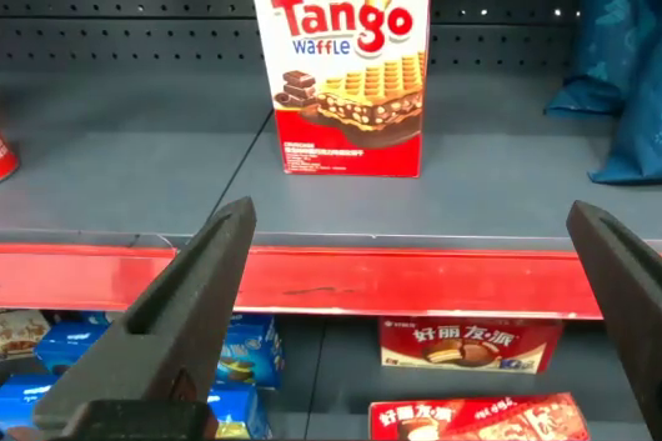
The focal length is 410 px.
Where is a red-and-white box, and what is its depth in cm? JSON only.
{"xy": [344, 45], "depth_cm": 23.0}
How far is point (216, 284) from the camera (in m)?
0.094
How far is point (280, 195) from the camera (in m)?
0.270
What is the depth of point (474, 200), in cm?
27.3
